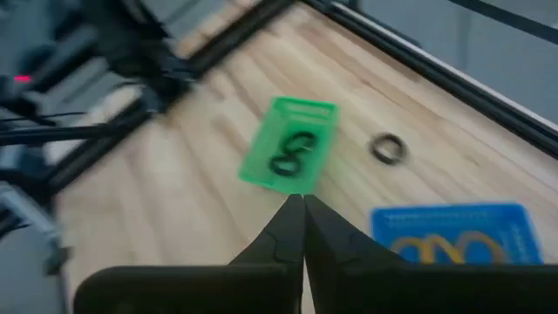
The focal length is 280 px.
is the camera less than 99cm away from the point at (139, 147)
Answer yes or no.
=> Yes.
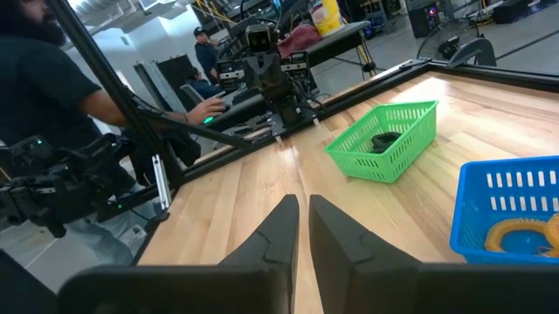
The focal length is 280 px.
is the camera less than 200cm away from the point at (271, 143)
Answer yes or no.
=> Yes.
